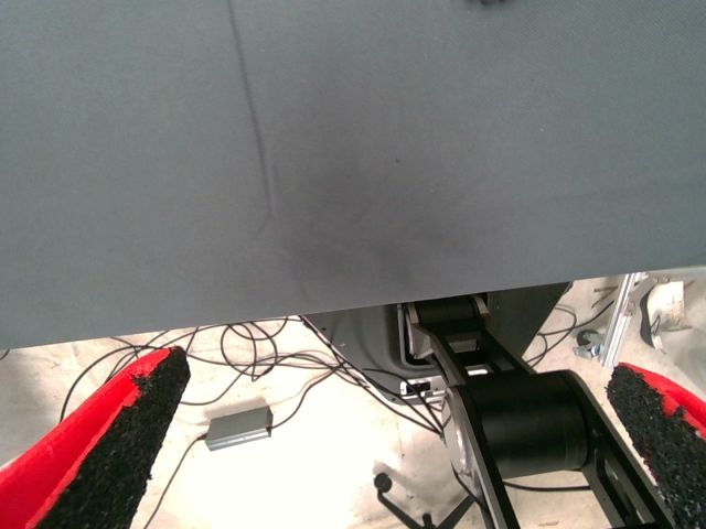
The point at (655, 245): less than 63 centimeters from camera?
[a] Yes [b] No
[a]
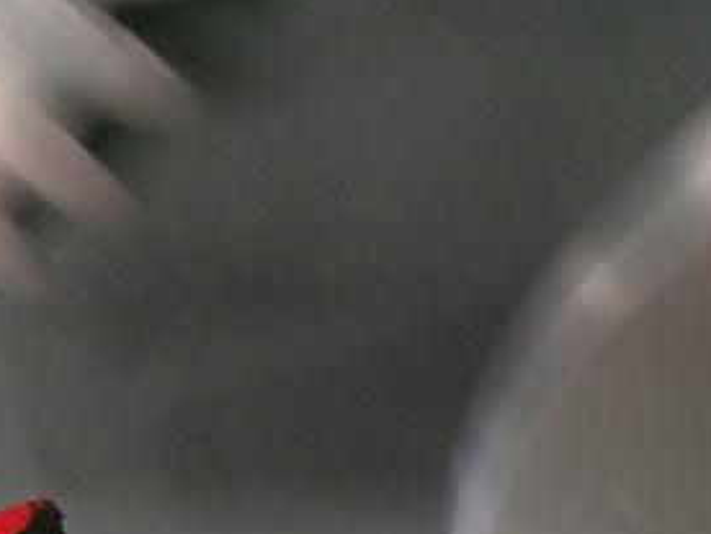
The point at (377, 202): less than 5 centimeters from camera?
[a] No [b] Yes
[a]
